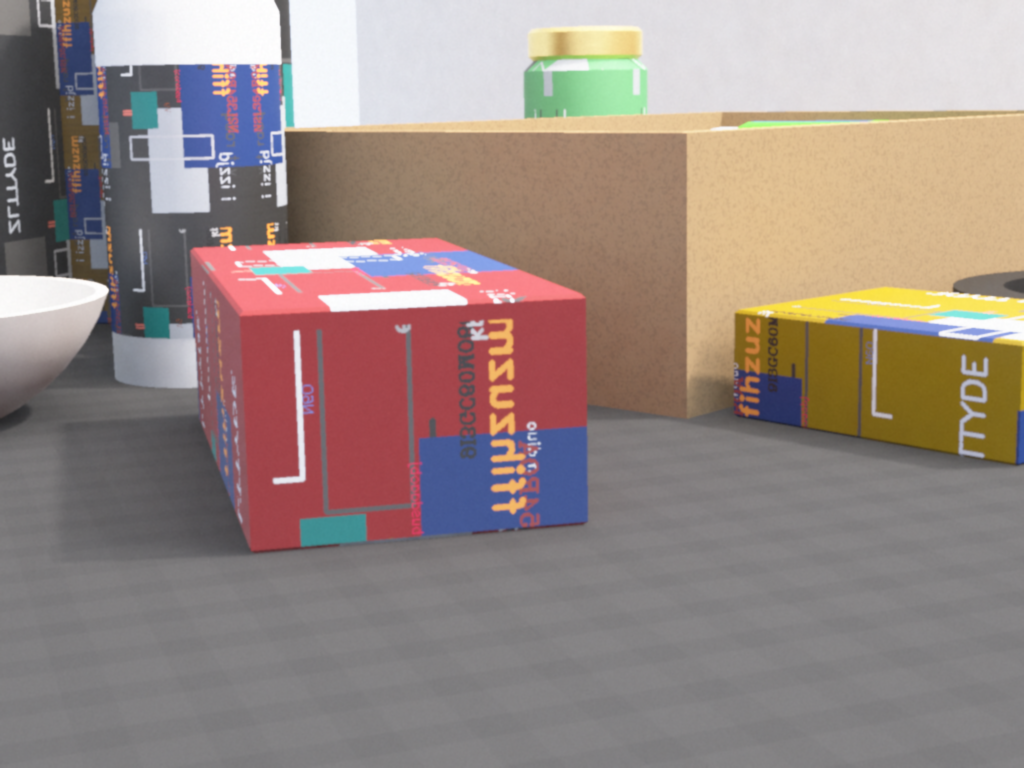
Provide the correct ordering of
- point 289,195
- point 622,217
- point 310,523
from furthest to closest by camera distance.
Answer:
point 289,195
point 622,217
point 310,523

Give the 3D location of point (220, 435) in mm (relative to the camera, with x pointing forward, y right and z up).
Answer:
(369, -66, -12)

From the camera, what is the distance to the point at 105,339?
0.593 meters

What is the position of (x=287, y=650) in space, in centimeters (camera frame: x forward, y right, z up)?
(25.8, -3.5, -4.2)

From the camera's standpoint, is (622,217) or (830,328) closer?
(830,328)

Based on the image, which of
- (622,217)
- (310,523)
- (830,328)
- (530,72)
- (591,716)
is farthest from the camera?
(530,72)

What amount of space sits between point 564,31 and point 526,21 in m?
4.287

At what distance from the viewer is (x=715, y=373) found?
44.0 cm

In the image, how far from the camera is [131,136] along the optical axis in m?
0.481

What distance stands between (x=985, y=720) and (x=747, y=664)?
0.038 m

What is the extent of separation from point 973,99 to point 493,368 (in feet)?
11.741

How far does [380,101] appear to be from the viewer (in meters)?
5.656

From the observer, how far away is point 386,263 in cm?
38.4

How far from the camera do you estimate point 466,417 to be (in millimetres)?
318

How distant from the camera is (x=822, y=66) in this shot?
4.026 meters

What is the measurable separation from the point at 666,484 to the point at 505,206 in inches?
5.19

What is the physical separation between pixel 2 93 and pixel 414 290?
31.1 centimetres

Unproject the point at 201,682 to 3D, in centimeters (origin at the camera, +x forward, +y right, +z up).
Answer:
(24.4, -4.7, -4.5)

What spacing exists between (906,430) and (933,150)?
156 millimetres

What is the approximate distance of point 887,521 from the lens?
32.7 centimetres

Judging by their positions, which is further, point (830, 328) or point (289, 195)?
point (289, 195)

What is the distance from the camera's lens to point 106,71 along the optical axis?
19.06 inches

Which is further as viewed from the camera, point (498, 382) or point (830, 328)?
point (830, 328)
